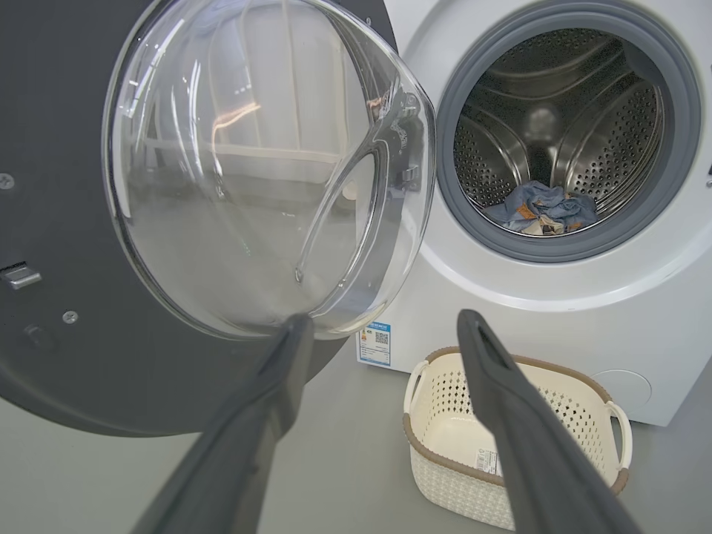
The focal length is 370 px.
farther target (the basket at (440, 415), the point at (184, 271)) = The basket at (440, 415).
estimated depth of the point at (166, 364) = 0.257 meters.
the point at (458, 225) depth value = 0.534 meters.
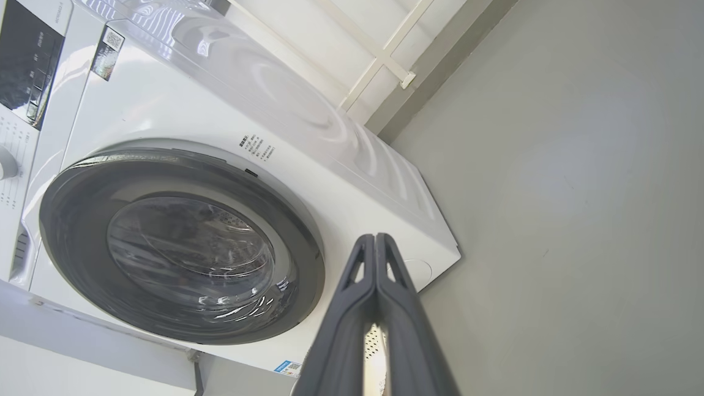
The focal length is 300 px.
farther target (the point at (195, 212), the washing machine at (176, 109)) = The point at (195, 212).
estimated depth of the point at (491, 158) = 0.720 meters.
the point at (561, 101) depth value = 0.625 meters.
